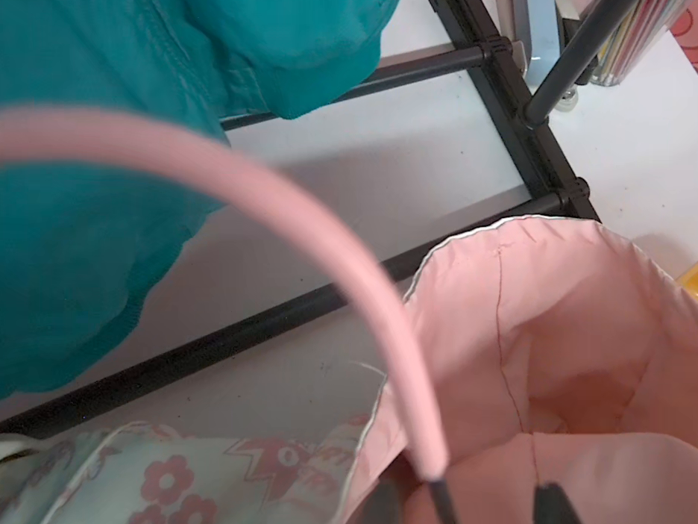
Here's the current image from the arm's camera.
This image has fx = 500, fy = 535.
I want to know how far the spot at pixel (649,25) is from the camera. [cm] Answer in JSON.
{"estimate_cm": 43.0}
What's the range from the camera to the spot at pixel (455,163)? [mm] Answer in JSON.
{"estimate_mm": 461}
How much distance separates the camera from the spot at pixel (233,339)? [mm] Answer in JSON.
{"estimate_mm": 367}
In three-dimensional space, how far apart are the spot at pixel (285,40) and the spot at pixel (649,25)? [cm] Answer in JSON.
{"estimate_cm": 39.0}
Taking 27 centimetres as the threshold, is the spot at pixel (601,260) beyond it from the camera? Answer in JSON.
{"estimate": false}
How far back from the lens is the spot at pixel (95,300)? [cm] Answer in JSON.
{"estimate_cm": 22.9}
